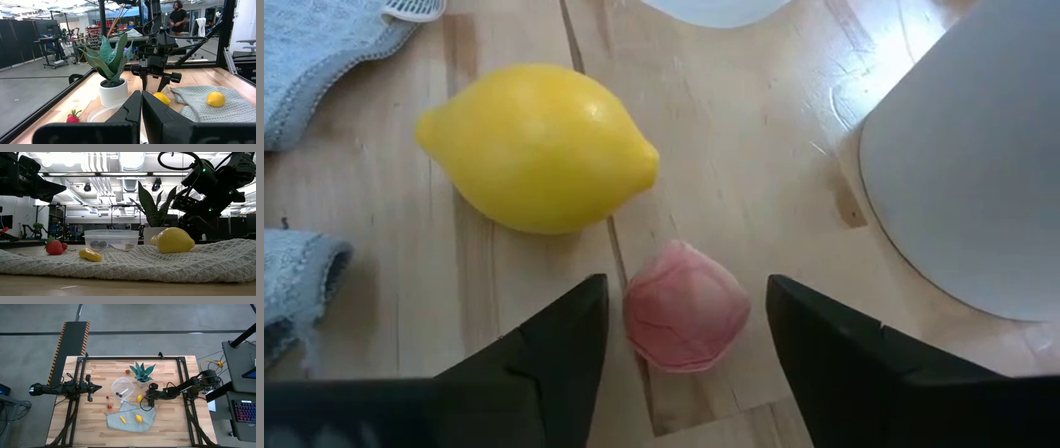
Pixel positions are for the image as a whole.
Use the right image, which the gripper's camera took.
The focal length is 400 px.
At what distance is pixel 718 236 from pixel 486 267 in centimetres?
7.0

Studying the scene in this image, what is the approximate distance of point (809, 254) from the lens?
0.430ft

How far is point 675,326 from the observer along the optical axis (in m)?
0.09

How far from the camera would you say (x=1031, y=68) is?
90 mm

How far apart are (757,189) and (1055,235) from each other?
0.252 feet

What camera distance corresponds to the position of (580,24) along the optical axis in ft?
0.52

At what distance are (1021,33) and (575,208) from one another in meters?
0.11

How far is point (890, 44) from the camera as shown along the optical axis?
0.18m

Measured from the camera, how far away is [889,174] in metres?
0.13

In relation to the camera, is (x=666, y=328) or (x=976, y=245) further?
(x=976, y=245)

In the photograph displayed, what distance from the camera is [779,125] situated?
15.1cm

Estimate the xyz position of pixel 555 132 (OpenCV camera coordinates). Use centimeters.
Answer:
(-2.4, -2.1, 9.2)

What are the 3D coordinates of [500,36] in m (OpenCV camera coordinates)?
(-0.059, -0.069, 0.150)

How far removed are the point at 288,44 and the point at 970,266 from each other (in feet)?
0.74

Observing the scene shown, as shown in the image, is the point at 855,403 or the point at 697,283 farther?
the point at 697,283

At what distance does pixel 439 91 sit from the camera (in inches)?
5.36

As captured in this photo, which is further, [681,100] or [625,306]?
[681,100]
